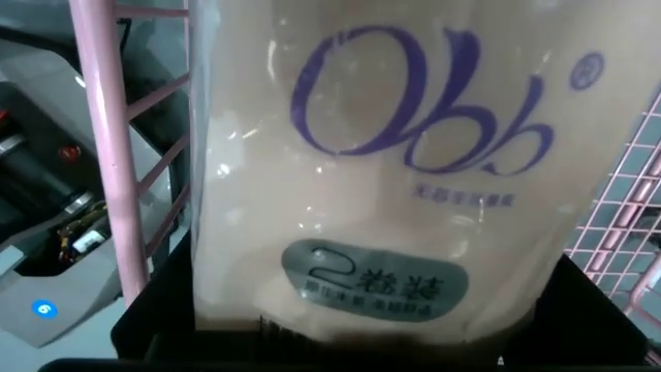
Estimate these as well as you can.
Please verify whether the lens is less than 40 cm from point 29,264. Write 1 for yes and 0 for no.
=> 0
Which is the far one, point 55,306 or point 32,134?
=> Point 55,306
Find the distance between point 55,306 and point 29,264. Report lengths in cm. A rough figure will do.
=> 10 cm
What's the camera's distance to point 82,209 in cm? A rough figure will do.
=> 64 cm
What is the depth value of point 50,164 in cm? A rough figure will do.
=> 60 cm
